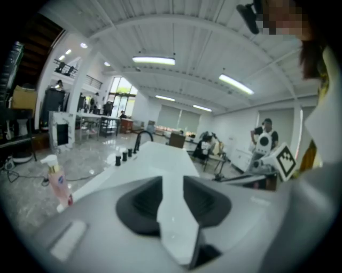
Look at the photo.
How far does the camera sit from the surface at (126, 121)?

about 12.2 ft

Who's farther from the camera here, the surface at (218, 178) or the surface at (211, 157)?

the surface at (211, 157)

What's the distance from my viewpoint to the surface at (167, 69)?

about 7.5 ft

Of the surface at (231, 80) and the surface at (246, 153), which has the smaller depth?

the surface at (231, 80)

what depth is the surface at (127, 147) at

about 7.8 ft

